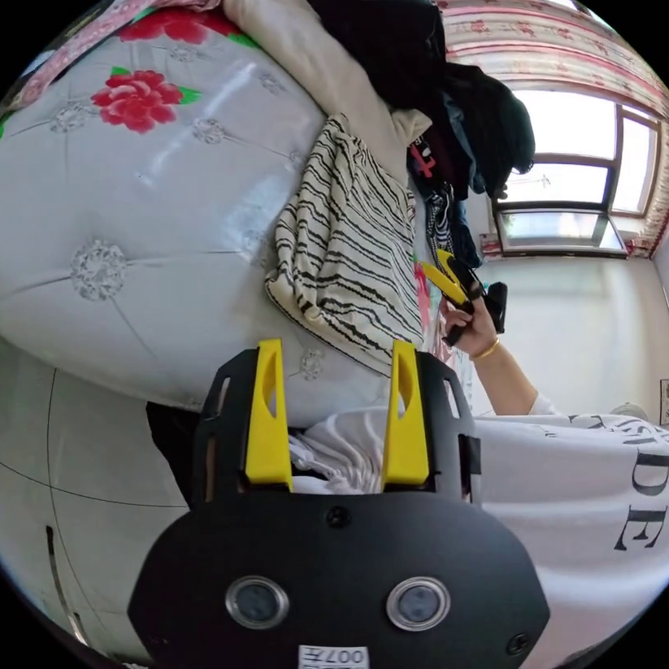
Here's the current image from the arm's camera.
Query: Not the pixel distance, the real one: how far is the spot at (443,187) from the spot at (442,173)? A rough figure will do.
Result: approximately 0.06 m
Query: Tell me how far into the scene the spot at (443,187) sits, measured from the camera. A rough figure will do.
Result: approximately 0.63 m
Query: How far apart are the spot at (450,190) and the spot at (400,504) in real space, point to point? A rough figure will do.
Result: approximately 0.88 m
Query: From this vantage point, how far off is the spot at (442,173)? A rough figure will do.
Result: approximately 0.57 m
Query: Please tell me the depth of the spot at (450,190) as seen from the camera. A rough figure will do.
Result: approximately 0.63 m
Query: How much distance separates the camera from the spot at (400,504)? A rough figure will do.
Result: approximately 0.05 m
